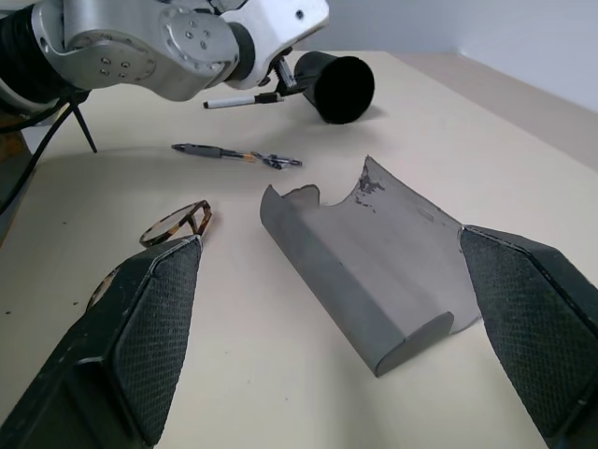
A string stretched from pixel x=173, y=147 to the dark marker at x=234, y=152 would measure 6.5 cm.
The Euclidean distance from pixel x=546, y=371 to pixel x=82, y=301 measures 24.2 cm.
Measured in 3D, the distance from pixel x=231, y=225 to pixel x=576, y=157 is 42.4 cm.
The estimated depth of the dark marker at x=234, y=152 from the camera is 37.9 cm.
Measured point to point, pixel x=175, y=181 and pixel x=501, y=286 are 30.9 cm apart.
